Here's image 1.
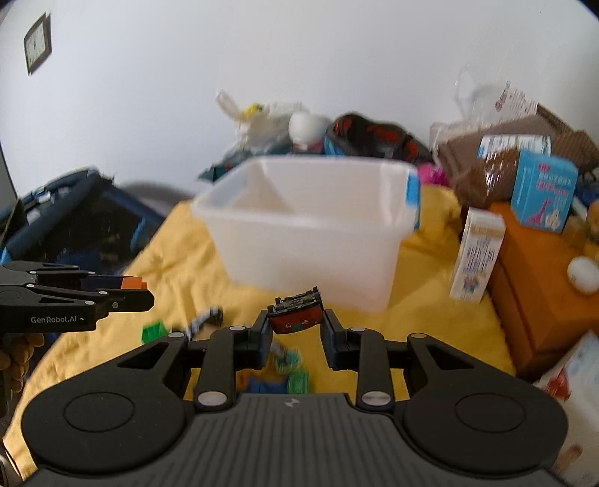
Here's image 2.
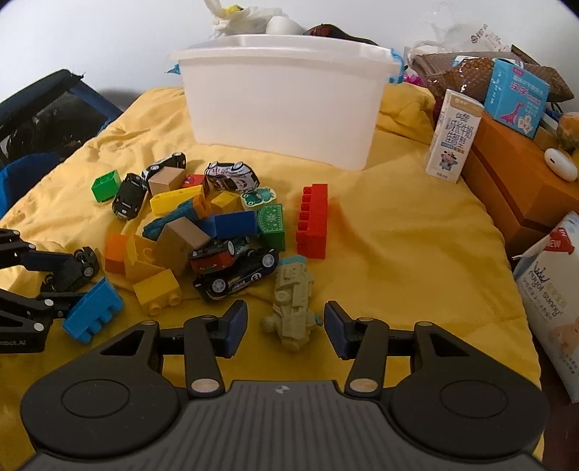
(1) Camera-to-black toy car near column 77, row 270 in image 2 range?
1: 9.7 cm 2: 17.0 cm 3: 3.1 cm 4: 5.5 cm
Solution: 2
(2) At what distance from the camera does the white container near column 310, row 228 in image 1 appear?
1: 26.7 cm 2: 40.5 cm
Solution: 1
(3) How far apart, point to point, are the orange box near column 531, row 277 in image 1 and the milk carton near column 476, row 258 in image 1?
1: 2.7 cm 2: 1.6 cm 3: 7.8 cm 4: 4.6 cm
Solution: 3
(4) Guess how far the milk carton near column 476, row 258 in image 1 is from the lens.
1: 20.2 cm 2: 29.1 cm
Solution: 2
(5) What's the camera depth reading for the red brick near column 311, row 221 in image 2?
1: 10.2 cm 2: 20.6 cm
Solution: 2
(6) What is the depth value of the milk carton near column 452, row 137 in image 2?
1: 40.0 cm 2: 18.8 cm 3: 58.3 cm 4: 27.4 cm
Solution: 4
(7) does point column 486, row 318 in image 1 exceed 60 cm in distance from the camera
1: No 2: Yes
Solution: 1
